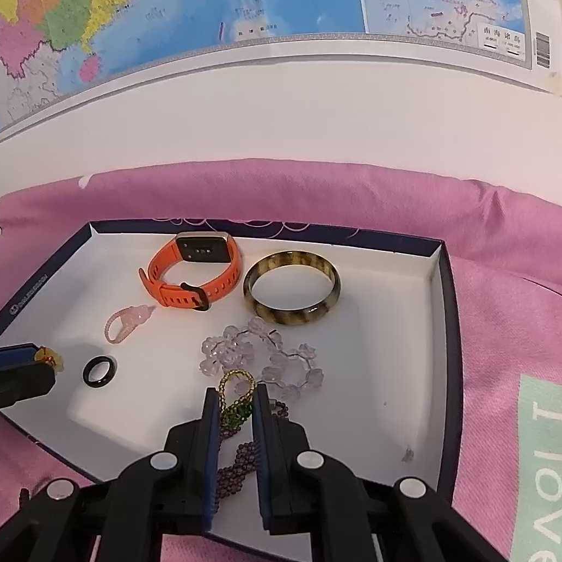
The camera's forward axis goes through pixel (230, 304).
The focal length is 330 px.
Prompt: pos of the orange smartwatch relative to cam, x right, y down, z forward, in centimeters
Response: (-2.7, -5.1, 24.2)

